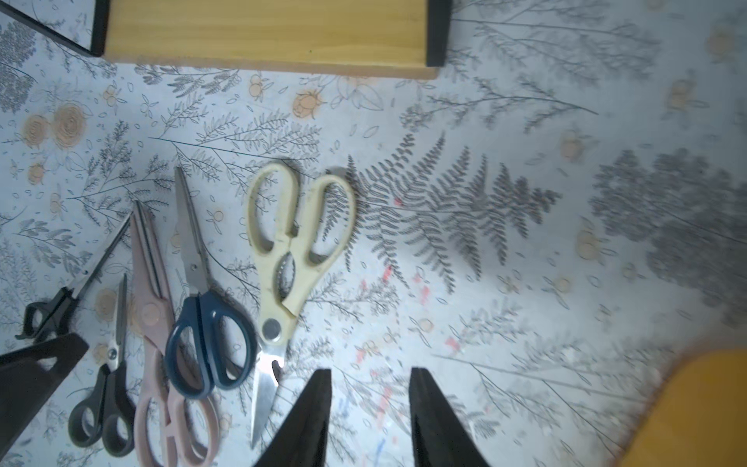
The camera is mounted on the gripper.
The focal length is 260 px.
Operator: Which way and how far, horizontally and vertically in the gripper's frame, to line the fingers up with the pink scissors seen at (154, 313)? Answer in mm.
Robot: left 173, then down 58
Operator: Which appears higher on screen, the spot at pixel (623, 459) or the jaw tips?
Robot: the jaw tips
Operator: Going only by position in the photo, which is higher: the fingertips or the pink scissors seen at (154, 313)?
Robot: the pink scissors seen at (154, 313)
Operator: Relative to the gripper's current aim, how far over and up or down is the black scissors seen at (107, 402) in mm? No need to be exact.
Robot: left 217, then down 124
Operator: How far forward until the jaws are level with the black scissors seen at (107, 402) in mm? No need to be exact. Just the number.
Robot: 70
